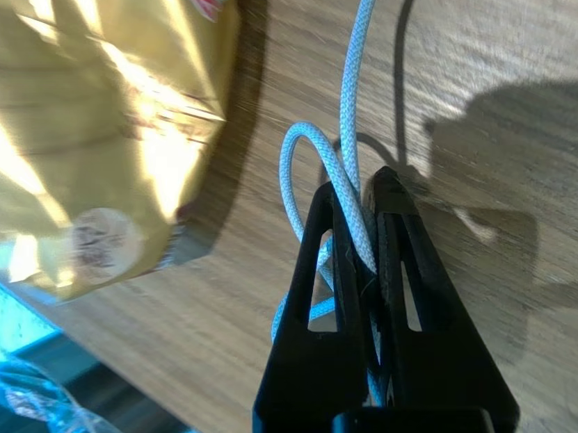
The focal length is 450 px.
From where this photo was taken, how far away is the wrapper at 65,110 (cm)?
roughly 15 cm
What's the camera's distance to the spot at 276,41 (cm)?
roughly 17 cm
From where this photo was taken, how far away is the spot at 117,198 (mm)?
roughly 152 mm
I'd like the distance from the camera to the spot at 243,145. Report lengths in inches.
roughly 7 in
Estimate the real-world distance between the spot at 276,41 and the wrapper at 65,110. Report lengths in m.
roughly 0.08 m
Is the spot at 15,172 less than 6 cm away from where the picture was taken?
nope
